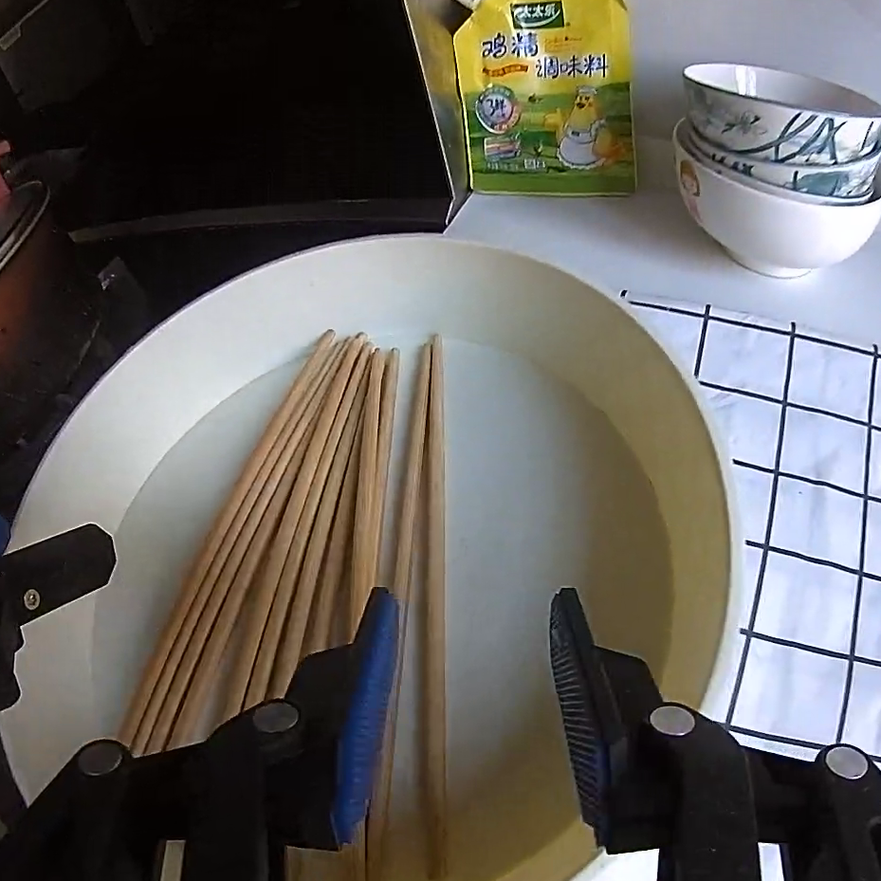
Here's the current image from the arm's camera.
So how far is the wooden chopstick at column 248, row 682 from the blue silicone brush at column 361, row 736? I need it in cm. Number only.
14.9
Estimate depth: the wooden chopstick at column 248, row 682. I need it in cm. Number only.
20.3
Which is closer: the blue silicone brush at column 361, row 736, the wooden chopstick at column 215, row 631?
blue silicone brush
